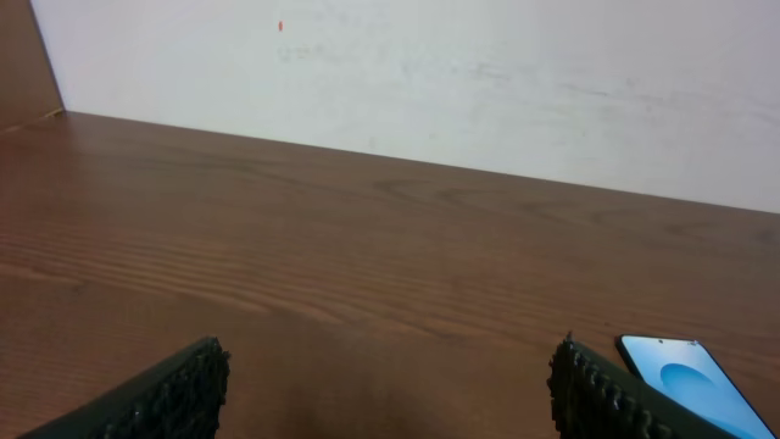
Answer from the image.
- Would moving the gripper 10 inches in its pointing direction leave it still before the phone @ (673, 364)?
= no
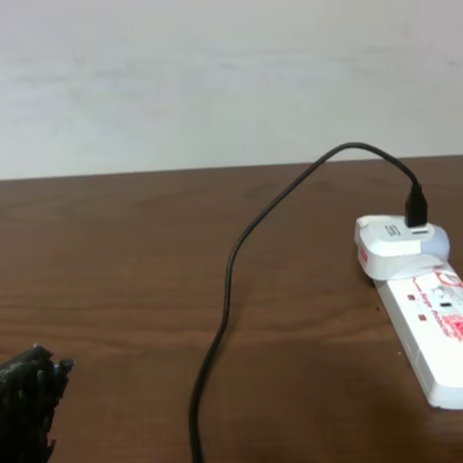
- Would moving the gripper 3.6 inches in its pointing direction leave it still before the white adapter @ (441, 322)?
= yes
